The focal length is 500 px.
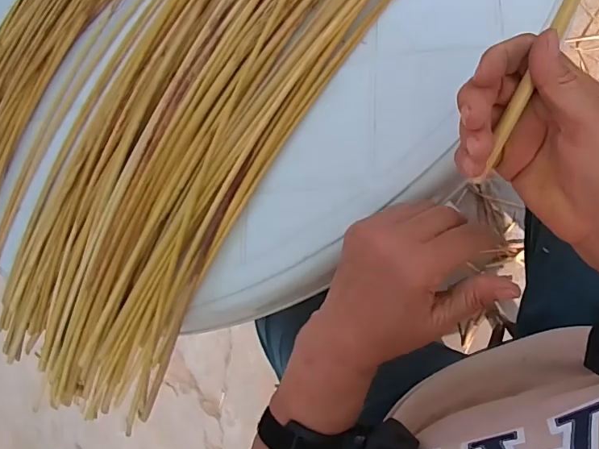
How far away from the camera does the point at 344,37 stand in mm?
368

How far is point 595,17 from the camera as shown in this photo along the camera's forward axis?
966 mm

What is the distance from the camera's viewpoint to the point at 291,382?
31.9 centimetres

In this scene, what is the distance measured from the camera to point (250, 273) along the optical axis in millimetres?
368

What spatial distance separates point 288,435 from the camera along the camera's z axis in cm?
30.9

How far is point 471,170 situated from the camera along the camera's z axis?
0.236 meters

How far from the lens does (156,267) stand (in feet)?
1.219

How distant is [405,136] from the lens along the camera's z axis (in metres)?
0.344
